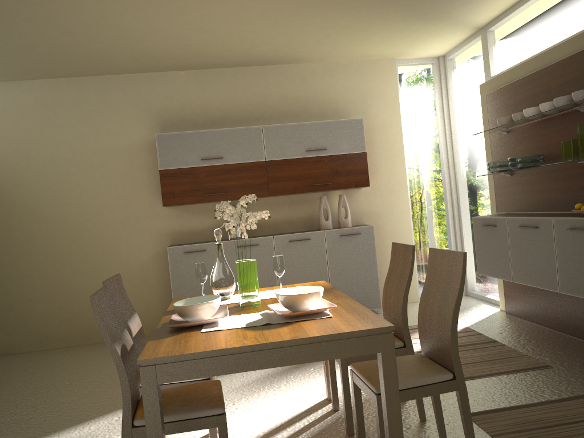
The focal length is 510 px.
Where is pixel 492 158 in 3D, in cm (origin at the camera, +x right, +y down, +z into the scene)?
(204, -61, 515)

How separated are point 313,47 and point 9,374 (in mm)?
4449

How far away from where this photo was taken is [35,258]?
560 cm

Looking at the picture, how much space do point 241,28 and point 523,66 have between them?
2580 millimetres

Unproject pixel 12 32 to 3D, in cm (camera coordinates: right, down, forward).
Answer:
(-234, -156, 424)

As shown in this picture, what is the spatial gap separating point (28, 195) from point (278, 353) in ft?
15.4

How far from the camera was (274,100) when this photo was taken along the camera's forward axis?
5947 mm

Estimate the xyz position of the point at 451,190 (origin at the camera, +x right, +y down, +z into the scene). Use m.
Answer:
(2.00, -0.36, 6.34)

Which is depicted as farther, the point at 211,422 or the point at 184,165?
the point at 184,165

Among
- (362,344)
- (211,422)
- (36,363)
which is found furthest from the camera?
(36,363)

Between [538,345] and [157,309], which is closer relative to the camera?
[538,345]

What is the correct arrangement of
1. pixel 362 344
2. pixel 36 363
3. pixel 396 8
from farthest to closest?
pixel 36 363
pixel 396 8
pixel 362 344

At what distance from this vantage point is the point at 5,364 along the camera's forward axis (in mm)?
5172

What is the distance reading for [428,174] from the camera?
6332 millimetres

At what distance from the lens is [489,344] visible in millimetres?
4231

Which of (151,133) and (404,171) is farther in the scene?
(404,171)

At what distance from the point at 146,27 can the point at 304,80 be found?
2123 millimetres

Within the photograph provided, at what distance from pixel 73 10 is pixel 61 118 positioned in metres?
1.97

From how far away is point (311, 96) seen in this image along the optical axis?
601cm

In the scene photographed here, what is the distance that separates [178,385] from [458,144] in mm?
4739

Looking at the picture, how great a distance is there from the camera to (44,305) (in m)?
5.62

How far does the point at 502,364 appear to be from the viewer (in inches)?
146

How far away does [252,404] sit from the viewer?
3.43 meters
